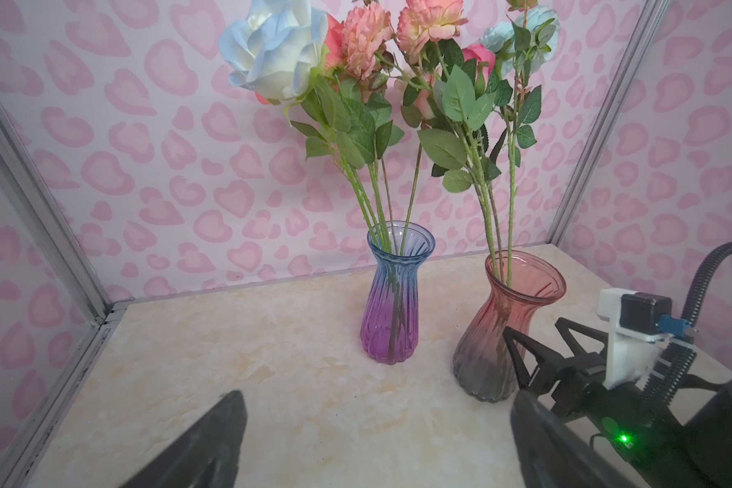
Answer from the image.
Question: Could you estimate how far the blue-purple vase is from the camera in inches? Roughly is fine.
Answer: 17

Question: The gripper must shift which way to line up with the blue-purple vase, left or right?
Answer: right

